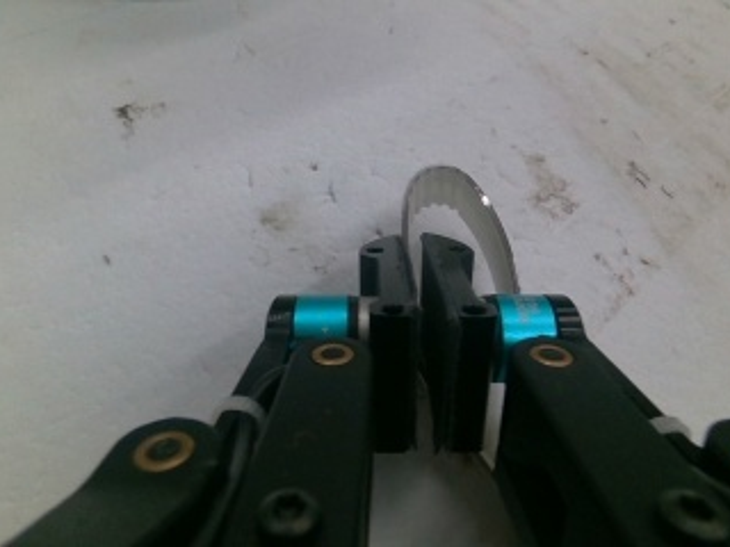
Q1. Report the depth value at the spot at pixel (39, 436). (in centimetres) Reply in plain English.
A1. 9.4 cm or so.

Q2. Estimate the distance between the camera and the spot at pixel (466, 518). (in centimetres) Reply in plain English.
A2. Estimated at 9.9 cm.

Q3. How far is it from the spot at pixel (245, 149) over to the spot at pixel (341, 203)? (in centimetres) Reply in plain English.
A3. It's about 3.0 cm.

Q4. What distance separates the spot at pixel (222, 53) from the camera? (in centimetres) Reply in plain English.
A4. 14.5 cm or so.

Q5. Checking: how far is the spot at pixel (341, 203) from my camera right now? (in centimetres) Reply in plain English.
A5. It's 12.8 cm away.

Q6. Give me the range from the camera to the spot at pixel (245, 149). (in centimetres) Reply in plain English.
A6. I'd say 13.1 cm.

